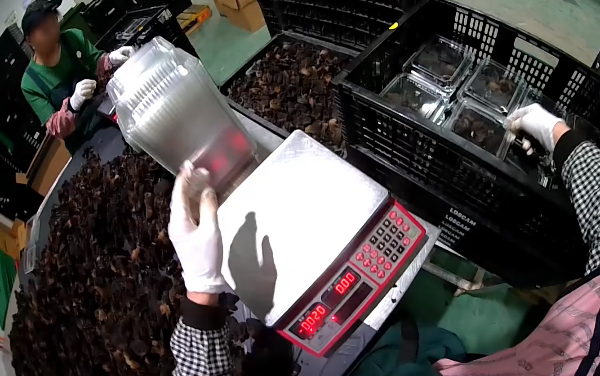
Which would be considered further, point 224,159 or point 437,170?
point 224,159

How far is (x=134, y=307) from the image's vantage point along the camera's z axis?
1.620 ft

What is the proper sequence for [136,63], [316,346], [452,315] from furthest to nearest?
[452,315] > [136,63] > [316,346]

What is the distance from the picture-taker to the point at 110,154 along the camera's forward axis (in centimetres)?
83.0

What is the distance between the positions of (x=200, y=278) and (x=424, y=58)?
0.64 meters

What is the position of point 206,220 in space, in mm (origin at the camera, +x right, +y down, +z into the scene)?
(-113, 41, 319)

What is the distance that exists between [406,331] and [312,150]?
0.39m

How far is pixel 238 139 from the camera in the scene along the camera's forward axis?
575 millimetres

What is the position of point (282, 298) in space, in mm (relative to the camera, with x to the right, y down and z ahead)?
(-30, 169, 401)

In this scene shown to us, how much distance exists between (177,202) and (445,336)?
19.46 inches

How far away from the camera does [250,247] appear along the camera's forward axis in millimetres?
450

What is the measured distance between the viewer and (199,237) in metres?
0.31

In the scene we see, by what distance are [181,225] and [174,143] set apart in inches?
9.43

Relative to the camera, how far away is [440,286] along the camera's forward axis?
3.346 ft

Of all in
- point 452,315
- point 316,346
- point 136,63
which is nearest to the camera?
point 316,346

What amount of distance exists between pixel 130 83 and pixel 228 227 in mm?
371

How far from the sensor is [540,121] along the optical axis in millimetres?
309

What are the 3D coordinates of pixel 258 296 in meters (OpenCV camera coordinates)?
(-0.068, 0.171, 0.409)

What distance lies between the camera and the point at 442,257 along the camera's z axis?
1247 millimetres

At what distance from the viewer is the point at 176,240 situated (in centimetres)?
31.4

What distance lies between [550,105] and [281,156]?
64.9 cm
